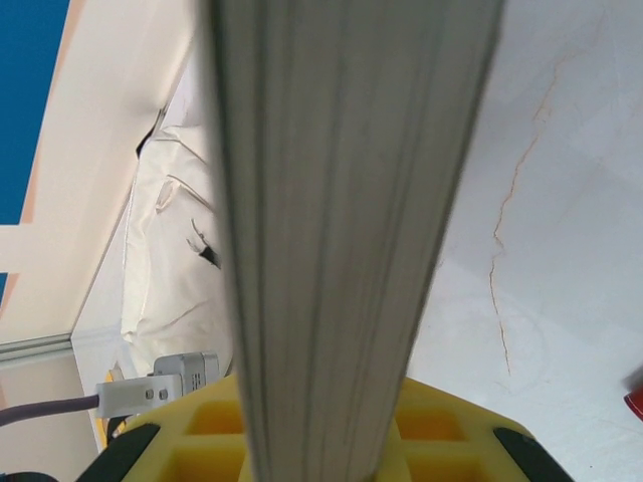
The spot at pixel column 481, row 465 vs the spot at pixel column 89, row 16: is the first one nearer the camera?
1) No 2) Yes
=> 2)
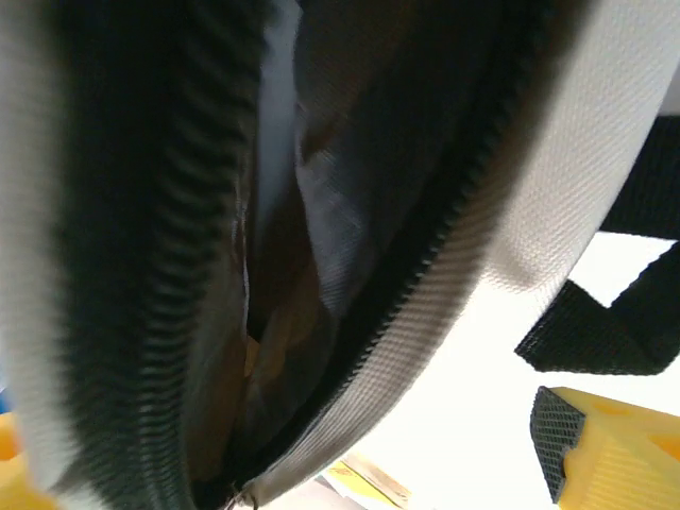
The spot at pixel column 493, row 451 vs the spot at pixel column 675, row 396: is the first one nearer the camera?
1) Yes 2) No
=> 2)
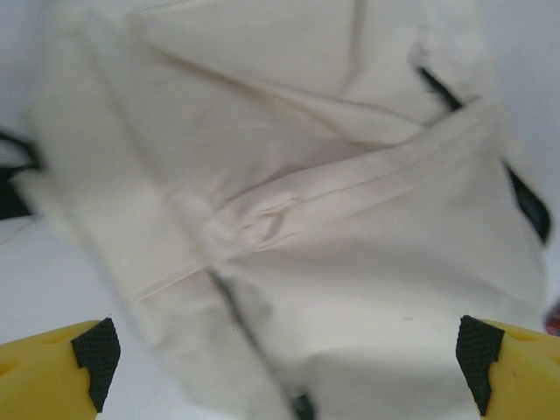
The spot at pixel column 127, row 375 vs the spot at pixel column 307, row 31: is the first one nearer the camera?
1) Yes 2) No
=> 1)
